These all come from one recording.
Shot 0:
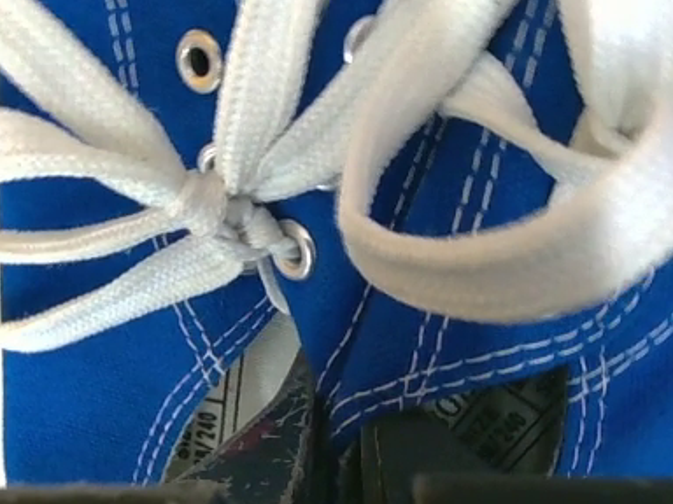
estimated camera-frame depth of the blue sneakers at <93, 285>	14.5 cm
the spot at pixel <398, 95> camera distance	9.7 cm
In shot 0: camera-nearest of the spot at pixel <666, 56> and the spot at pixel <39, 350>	the spot at pixel <666, 56>
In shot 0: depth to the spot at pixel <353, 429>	9.8 cm
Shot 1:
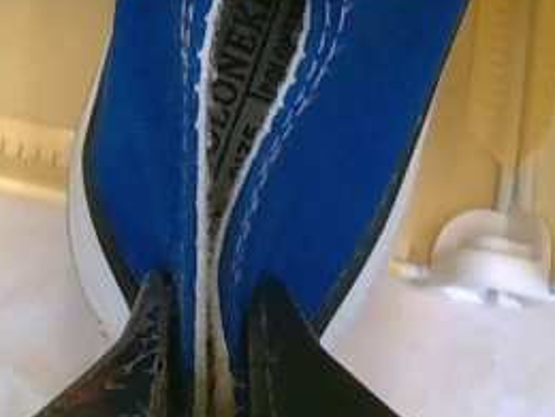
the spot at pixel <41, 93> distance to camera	19.3 cm
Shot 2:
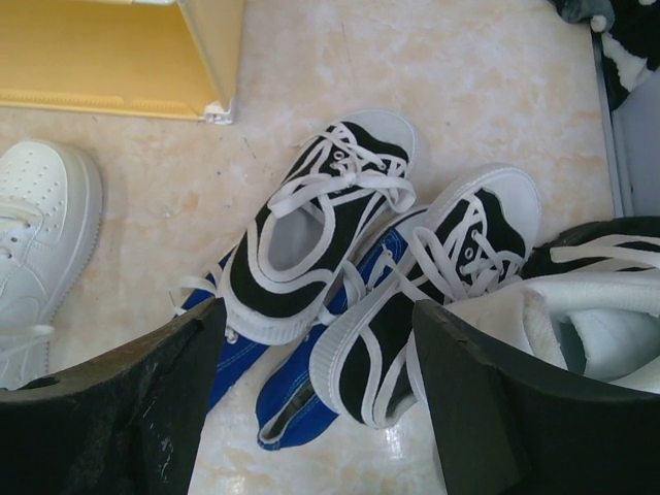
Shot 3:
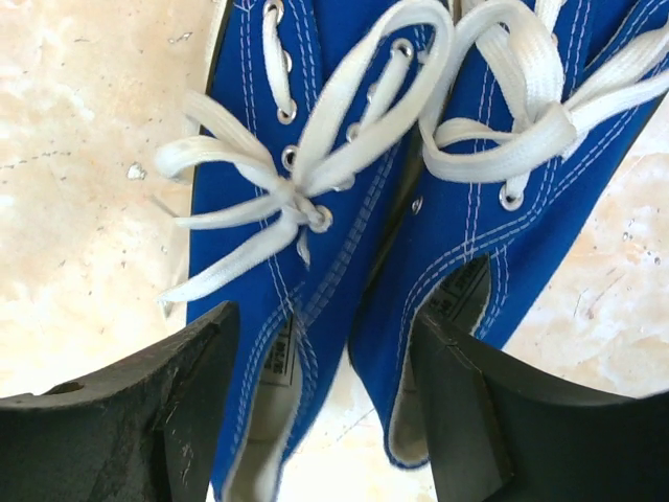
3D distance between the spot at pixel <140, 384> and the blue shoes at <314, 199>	8.6 cm
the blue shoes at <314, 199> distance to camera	14.3 cm
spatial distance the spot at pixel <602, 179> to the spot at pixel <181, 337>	16.1 cm
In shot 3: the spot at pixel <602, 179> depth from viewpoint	15.7 cm
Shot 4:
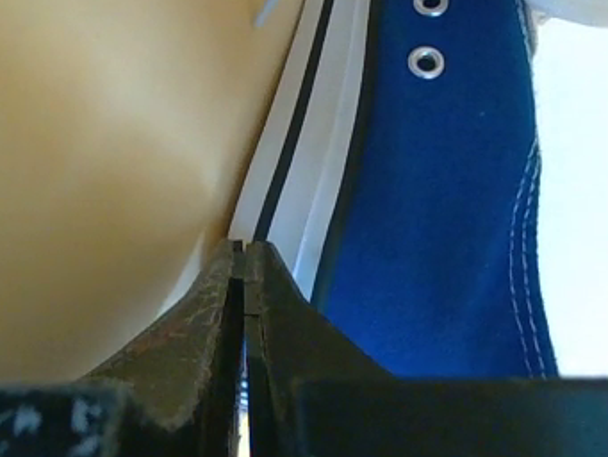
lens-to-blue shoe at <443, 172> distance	16.2 cm
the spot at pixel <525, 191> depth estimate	16.0 cm
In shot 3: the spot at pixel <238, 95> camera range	15.7 cm
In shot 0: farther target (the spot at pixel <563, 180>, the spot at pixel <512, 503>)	the spot at pixel <563, 180>
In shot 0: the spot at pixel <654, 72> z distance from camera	8.4 cm
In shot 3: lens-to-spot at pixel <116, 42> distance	18.2 cm
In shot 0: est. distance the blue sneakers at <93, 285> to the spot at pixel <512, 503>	12.7 cm
